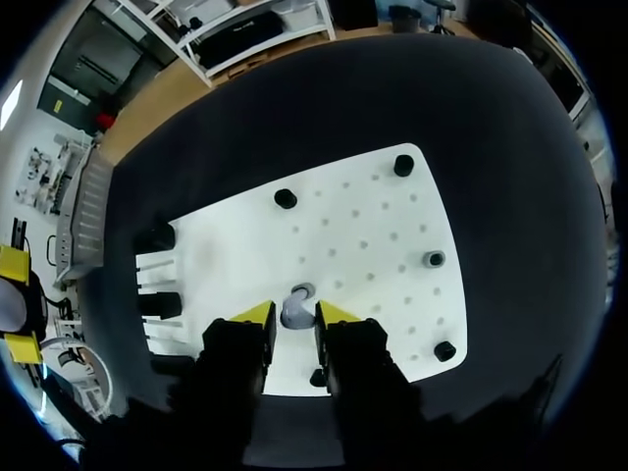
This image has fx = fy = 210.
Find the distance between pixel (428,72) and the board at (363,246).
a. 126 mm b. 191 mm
b
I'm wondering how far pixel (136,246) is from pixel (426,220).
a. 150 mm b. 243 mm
b
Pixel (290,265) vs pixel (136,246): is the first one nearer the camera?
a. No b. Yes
b
